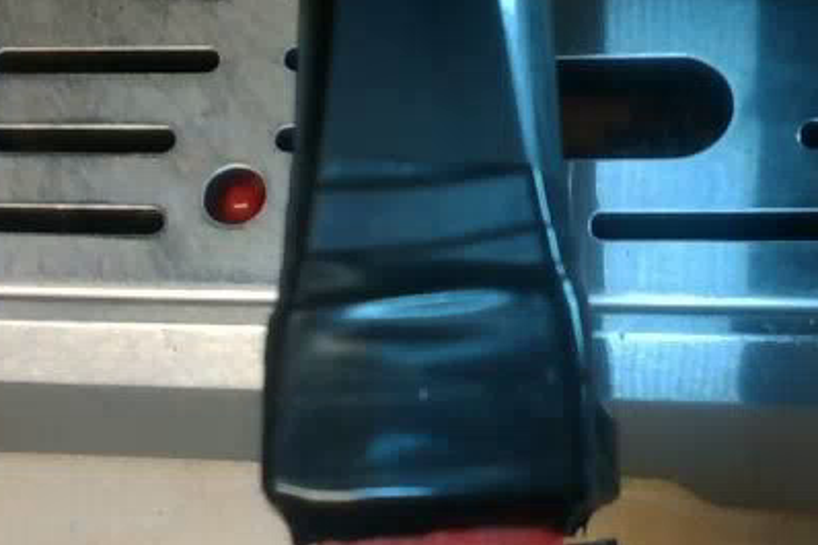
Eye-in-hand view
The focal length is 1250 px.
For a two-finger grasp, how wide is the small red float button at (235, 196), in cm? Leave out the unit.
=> 1
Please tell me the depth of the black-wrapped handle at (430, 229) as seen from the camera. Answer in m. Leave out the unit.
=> 0.11
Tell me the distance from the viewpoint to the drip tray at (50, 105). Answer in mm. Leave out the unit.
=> 227
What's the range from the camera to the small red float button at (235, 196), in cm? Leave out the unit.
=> 22
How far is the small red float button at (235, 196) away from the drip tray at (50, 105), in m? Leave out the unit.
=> 0.04
